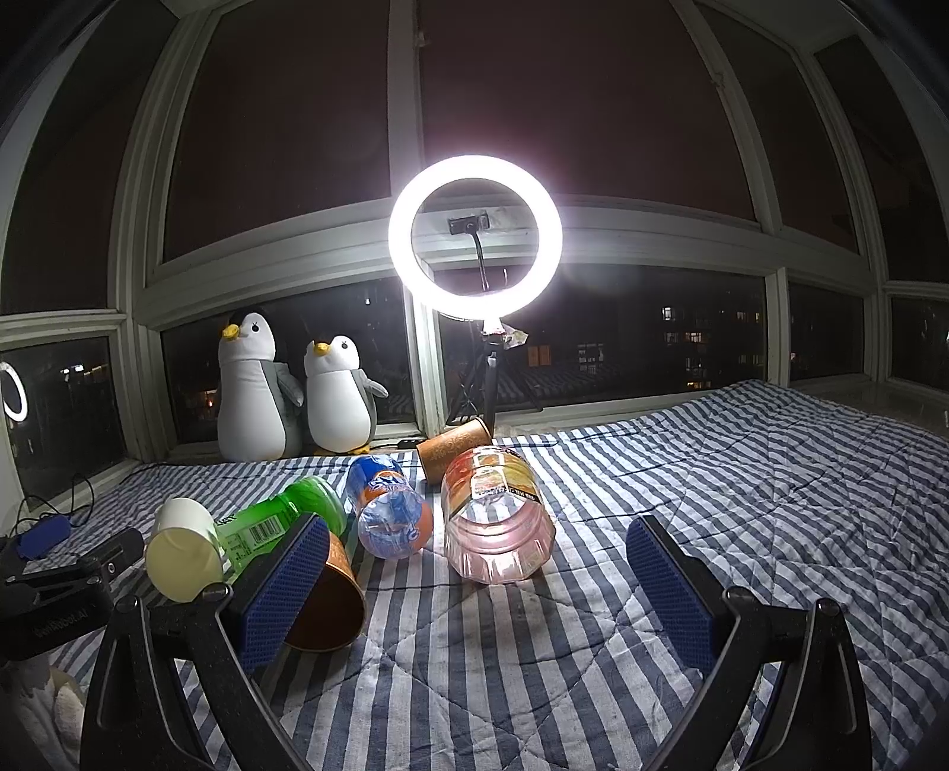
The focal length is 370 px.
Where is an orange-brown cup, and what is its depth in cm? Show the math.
Position in the image: (443, 448)
Edge pixels: (422, 467), (488, 432)
Size in the image = sqrt((488 - 422)**2 + (467 - 432)**2) = 75 px
Actual size ~ 8.8 cm
Depth = focal length * actual size / size in the image = 370 * 8.8 / 75 = 43.4 cm
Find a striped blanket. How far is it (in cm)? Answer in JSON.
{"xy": [608, 686], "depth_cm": 14.7}
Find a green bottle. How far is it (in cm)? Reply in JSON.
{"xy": [252, 531], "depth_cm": 24.9}
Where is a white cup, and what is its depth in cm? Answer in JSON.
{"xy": [182, 558], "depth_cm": 20.8}
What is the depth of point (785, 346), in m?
0.686
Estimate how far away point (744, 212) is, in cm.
64.5
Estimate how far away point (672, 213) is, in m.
0.629
